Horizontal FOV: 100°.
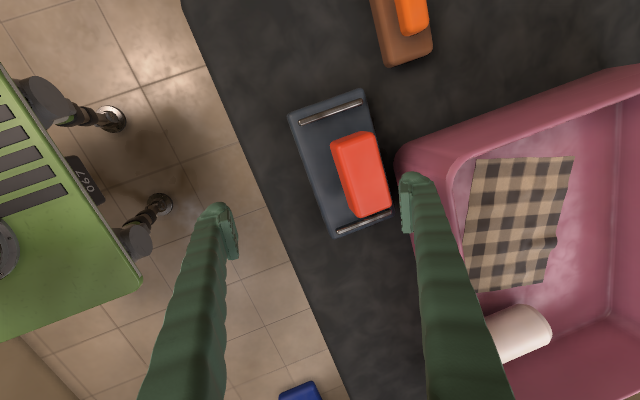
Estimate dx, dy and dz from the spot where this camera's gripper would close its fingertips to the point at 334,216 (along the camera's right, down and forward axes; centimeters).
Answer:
(2.3, 1.5, 12.9)

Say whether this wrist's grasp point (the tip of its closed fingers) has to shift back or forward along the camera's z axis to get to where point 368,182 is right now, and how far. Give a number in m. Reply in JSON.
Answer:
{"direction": "forward", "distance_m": 0.059}

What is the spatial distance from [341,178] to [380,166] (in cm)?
4.7

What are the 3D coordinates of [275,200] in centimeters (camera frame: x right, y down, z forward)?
(-6.2, 0.1, 37.5)

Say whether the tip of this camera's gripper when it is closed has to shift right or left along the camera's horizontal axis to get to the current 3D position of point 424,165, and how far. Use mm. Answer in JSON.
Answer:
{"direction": "right", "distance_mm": 123}

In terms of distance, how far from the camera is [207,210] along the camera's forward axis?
0.214m

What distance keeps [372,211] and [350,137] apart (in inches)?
3.39

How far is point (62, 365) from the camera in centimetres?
125.0

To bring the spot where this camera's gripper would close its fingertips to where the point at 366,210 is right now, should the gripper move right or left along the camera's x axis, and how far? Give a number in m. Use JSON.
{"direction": "right", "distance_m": 0.056}

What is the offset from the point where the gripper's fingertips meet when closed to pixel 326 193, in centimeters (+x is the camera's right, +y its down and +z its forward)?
(1.2, -1.6, 11.8)

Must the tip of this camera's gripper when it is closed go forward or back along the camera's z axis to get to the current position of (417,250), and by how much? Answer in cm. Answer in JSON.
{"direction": "back", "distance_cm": 10.9}

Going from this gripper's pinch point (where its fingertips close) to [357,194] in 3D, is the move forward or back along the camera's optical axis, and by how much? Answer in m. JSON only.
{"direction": "forward", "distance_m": 0.061}

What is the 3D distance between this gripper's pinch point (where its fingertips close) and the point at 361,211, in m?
0.084

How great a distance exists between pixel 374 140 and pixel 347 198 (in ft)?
0.250

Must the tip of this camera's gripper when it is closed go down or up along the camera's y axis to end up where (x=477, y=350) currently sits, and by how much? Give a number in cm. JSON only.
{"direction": "down", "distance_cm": 3.1}

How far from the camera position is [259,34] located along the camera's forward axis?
315mm

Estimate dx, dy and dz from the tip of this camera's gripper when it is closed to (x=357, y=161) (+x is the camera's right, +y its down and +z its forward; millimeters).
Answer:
(43, -48, 50)

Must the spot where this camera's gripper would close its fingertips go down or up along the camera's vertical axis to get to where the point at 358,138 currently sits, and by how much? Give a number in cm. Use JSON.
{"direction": "up", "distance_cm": 7.2}

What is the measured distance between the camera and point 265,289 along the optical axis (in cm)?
131.8

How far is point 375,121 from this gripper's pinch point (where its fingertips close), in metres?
0.194
